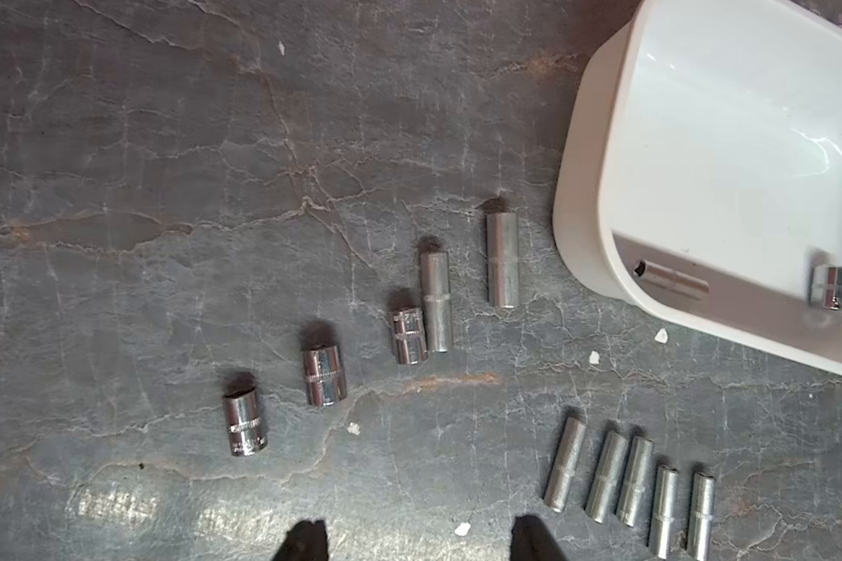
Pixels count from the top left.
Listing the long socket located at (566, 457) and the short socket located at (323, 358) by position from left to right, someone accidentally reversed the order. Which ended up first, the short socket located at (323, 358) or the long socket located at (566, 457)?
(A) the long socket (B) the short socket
A
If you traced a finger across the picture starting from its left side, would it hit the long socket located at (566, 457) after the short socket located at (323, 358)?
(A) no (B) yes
B
